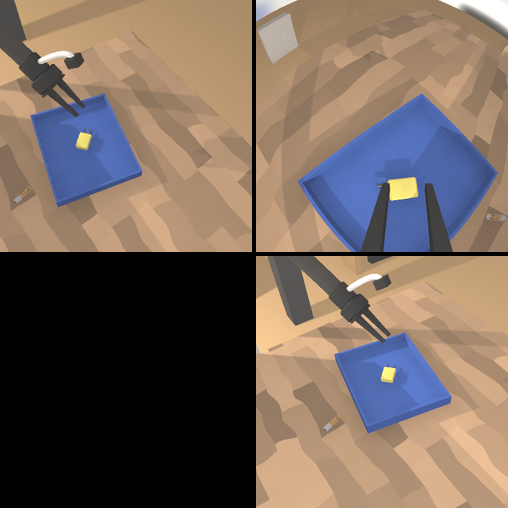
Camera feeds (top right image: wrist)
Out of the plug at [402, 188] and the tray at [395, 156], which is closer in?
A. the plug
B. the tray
A
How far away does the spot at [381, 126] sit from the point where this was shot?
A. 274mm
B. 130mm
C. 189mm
A
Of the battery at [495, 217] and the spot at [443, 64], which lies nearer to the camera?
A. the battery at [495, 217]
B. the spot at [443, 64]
A
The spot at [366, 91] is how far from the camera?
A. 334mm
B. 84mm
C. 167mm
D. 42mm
A
